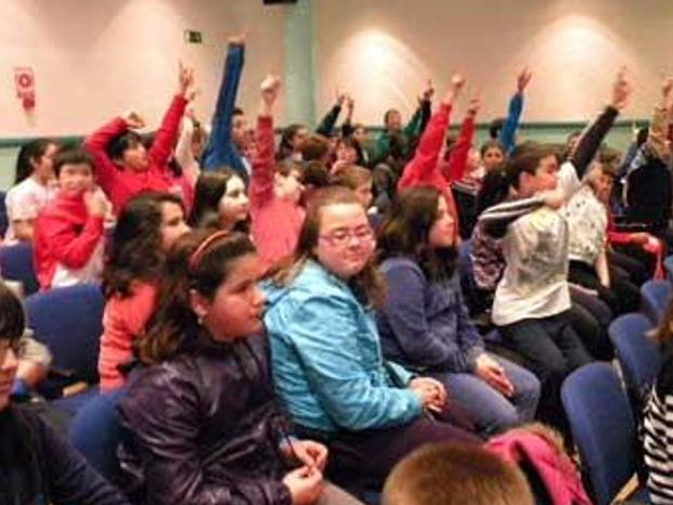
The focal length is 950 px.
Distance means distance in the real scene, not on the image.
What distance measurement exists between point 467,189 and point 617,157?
53.2 inches

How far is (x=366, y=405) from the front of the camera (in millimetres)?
2559

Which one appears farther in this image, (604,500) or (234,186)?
(234,186)

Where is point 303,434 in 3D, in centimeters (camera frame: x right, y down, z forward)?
(-9, 50, 261)

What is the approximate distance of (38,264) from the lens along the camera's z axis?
3.97 m

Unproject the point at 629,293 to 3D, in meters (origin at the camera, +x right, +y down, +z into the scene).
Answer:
(1.69, 0.23, 5.41)

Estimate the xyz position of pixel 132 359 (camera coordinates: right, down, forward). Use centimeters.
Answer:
(-54, 28, 253)

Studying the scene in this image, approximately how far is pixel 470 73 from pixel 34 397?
945 cm

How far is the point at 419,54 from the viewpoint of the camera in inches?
466

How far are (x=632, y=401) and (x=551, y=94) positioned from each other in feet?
28.4

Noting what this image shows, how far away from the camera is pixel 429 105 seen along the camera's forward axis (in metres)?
9.21

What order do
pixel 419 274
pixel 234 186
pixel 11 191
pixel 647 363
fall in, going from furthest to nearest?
pixel 11 191, pixel 234 186, pixel 419 274, pixel 647 363

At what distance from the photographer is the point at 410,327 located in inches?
132

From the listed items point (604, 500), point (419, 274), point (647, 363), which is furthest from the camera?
point (419, 274)

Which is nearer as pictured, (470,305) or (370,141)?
(470,305)

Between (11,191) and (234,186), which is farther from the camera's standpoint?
(11,191)

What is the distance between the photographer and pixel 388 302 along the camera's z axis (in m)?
3.34

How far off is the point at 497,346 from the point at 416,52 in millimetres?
8314

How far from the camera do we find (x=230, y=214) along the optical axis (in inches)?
159

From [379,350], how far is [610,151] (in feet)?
15.6

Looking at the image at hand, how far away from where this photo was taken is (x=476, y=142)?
1146cm

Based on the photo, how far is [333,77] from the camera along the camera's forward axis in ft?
40.5

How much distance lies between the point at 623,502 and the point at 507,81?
9.54 metres
